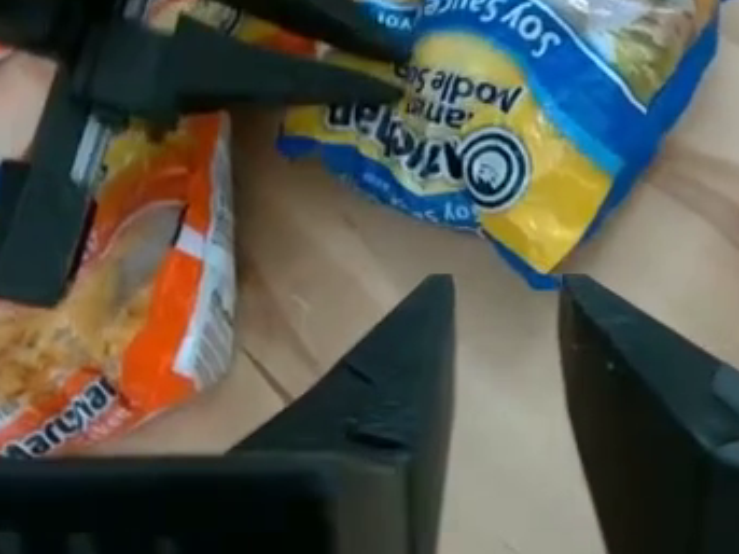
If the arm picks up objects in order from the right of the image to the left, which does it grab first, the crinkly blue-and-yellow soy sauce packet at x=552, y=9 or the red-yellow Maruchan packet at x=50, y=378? the crinkly blue-and-yellow soy sauce packet
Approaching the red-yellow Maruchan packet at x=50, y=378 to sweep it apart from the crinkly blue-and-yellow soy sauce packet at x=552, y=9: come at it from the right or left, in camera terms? right
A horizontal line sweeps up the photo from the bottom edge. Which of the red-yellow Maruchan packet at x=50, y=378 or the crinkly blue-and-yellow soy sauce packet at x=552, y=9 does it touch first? the red-yellow Maruchan packet
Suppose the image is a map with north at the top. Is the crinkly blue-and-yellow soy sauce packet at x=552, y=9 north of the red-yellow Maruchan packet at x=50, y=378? yes
